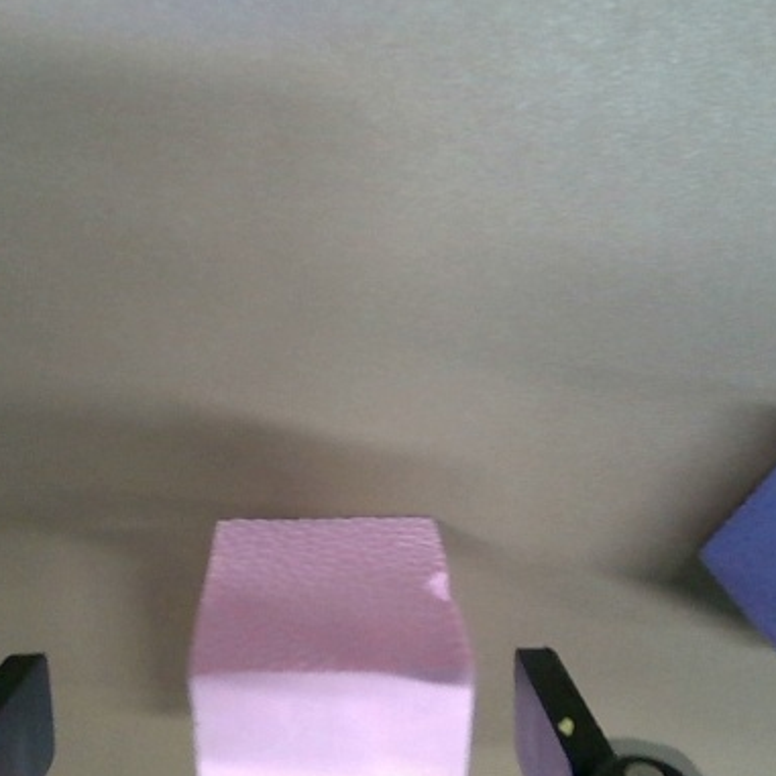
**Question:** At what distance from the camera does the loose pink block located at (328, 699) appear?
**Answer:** 16.5 cm

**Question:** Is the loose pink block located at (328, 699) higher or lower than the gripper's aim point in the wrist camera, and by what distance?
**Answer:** 0.9 cm down

